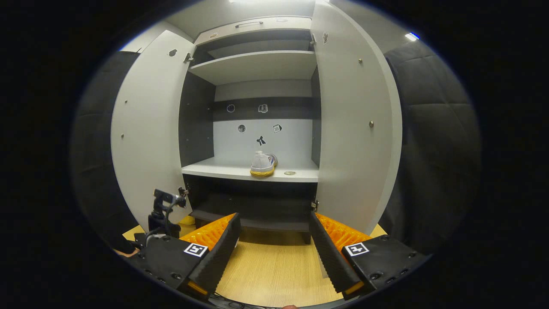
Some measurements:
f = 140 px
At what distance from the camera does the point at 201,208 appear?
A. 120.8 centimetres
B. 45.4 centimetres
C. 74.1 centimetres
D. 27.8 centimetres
B.
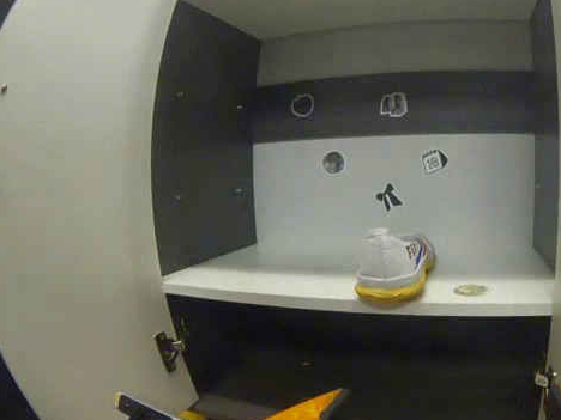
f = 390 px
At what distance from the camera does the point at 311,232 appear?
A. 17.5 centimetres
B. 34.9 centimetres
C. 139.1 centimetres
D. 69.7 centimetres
D.
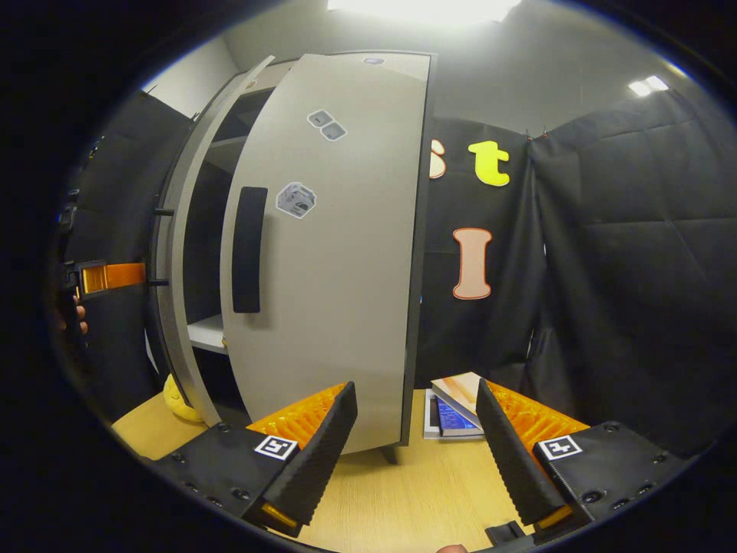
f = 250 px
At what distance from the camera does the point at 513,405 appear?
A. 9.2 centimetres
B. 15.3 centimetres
A.
